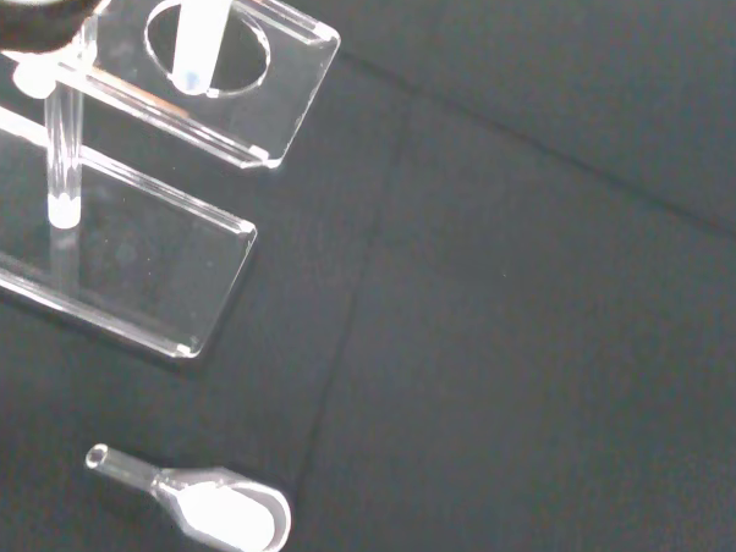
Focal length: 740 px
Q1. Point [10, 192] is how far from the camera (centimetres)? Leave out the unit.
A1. 42.4

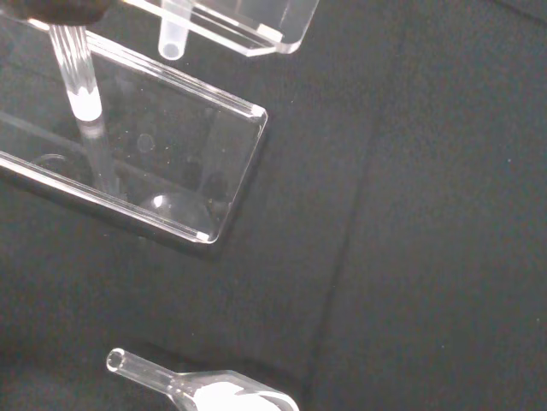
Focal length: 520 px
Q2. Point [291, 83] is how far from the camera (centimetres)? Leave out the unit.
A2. 35.3

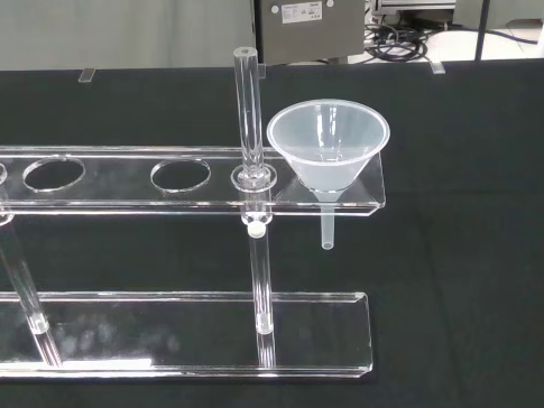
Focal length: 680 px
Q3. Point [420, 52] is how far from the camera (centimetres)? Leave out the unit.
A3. 240.8

